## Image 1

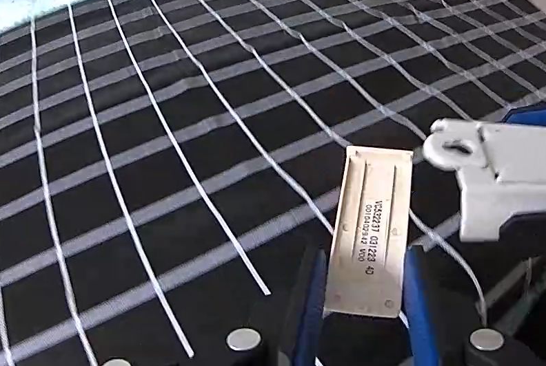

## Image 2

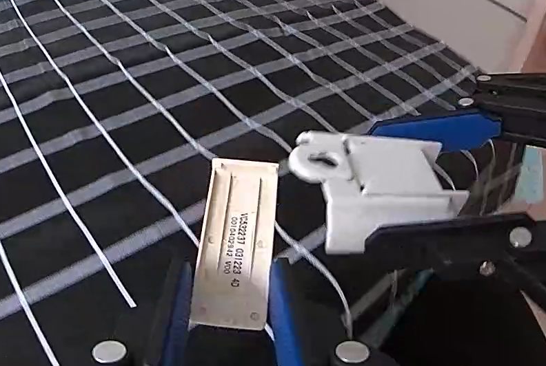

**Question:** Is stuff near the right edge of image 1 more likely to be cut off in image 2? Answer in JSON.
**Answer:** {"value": "no"}

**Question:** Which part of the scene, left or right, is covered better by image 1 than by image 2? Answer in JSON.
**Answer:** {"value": "left"}

